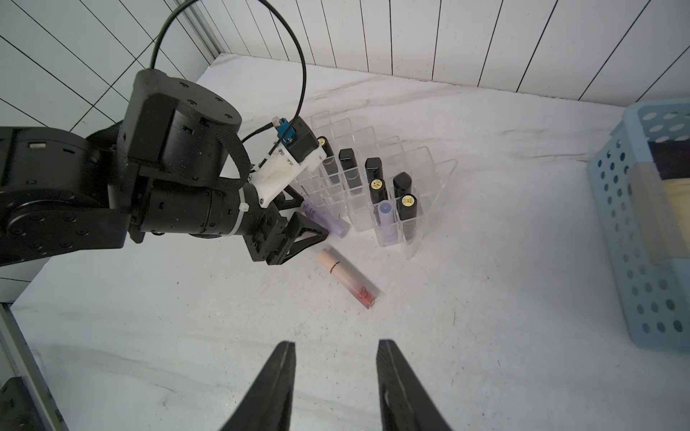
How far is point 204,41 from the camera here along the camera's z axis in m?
0.66

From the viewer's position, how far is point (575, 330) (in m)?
0.24

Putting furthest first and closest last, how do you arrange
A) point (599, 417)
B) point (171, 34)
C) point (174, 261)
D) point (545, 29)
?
point (171, 34) → point (174, 261) → point (545, 29) → point (599, 417)

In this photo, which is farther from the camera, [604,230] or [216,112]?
[604,230]

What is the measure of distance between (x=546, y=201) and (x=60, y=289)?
2.654 ft

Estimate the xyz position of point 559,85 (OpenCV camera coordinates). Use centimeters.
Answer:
(32.8, -17.7, 35.2)

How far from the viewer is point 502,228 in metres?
0.29

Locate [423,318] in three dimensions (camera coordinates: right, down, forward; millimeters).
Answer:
(103, 111, 279)

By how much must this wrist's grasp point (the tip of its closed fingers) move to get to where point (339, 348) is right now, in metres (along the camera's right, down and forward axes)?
(0.004, 0.098, 0.194)

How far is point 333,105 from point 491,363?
1.415 feet

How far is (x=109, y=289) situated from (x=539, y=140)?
716mm

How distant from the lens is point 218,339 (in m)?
0.33

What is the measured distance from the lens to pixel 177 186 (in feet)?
0.62

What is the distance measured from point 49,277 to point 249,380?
50.2cm

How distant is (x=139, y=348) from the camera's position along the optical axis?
36.2 centimetres

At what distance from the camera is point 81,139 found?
16.1cm

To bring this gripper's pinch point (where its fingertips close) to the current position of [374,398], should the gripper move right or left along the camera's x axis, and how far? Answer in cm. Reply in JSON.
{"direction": "right", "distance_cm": 4.2}

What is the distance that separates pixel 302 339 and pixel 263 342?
53 mm

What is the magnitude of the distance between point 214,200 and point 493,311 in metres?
0.30

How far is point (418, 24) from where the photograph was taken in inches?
15.26

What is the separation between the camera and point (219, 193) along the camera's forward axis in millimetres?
217

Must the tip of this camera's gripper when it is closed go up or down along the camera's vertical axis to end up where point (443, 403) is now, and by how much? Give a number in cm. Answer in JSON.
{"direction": "down", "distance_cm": 12.6}

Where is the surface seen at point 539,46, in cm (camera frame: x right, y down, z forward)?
(28.1, -21.6, 32.9)

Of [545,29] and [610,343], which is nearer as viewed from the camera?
[610,343]

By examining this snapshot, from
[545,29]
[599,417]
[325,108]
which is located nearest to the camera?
[599,417]

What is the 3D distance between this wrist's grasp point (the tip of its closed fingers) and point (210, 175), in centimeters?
16.2

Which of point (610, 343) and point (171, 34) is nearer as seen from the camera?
point (610, 343)
